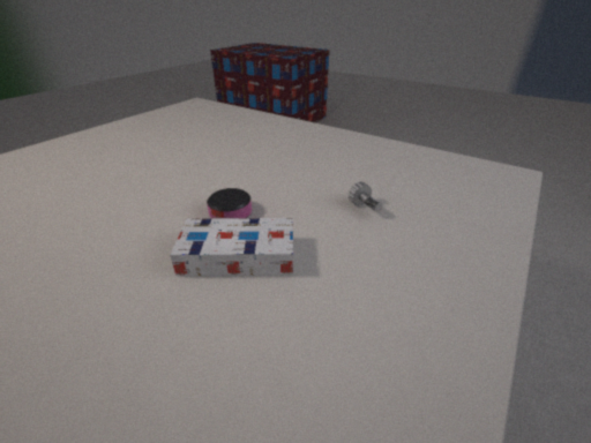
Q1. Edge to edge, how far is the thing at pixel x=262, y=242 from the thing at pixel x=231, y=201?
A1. about 1.6 inches

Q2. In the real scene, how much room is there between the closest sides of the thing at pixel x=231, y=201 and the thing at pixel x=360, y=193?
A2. about 7.7 inches

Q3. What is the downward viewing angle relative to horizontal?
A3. about 35 deg

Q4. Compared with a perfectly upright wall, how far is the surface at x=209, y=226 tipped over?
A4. about 90 deg

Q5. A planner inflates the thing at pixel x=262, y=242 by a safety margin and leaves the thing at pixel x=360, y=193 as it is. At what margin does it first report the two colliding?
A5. about 6.1 inches

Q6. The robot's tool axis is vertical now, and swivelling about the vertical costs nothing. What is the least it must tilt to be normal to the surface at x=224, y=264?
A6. about 90 deg

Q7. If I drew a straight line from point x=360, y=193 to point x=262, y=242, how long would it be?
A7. about 9.9 inches

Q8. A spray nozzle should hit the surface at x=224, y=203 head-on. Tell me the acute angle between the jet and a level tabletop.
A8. about 88 deg

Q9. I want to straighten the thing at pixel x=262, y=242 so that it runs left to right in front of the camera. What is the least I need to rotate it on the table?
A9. about 1 deg

